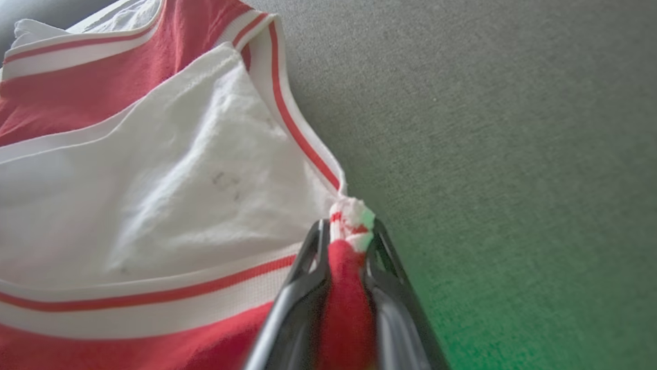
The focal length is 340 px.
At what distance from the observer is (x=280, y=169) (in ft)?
0.431

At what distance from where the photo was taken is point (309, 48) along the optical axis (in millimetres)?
184

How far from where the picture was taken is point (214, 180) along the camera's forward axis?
0.437 feet

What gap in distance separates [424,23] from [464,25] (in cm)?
2.0

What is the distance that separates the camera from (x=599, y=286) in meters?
0.097

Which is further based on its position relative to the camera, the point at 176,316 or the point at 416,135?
the point at 416,135

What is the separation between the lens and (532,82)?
0.448 ft

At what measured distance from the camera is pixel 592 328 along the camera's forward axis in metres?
0.093

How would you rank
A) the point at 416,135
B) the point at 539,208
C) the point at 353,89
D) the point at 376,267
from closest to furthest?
the point at 376,267 → the point at 539,208 → the point at 416,135 → the point at 353,89

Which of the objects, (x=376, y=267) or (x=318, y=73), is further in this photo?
(x=318, y=73)

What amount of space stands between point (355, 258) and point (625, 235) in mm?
85

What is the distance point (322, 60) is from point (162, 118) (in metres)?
0.082

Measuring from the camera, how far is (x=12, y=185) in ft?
0.515

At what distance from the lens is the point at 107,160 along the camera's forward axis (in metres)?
0.155

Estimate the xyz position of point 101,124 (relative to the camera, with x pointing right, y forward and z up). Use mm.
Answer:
(-107, 164, 29)

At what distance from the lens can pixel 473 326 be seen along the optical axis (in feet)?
0.333

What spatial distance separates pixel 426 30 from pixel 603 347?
14.8cm

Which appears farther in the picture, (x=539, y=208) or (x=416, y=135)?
(x=416, y=135)

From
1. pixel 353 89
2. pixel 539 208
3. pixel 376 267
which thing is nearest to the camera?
pixel 376 267

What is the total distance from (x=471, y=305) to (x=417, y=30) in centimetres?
13.3

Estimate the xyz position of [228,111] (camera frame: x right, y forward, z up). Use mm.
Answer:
(-41, 144, 30)

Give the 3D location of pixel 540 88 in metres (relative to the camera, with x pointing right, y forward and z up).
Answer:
(0.086, 0.134, 0.039)

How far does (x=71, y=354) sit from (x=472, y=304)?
135 mm
